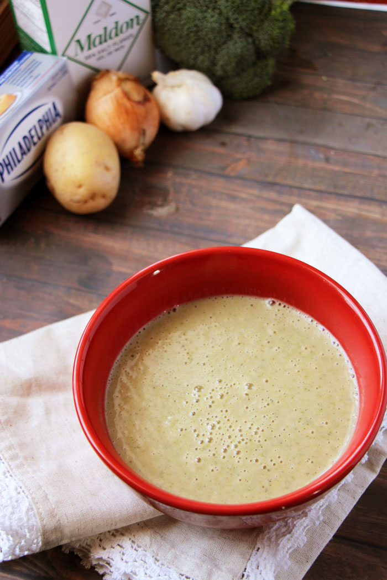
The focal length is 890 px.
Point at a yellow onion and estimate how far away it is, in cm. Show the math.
Location: (123, 112)
Endpoints: (101, 71), (142, 163)
Apparent span = sqrt((142 - 101)^2 + (163 - 71)^2) = 101 px
True span: about 7.6 cm
Distance = focal length * true span / apparent span = 890 * 7.6 / 101 = 67.0 cm
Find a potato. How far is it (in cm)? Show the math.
Location: (82, 167)
Endpoints: (71, 122), (93, 211)
Apparent span = sqrt((93 - 71)^2 + (211 - 122)^2) = 92 px
True span: about 6.7 cm
Distance = focal length * true span / apparent span = 890 * 6.7 / 92 = 64.8 cm
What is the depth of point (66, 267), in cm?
65.3
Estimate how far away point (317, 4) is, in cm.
79.6
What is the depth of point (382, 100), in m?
0.732
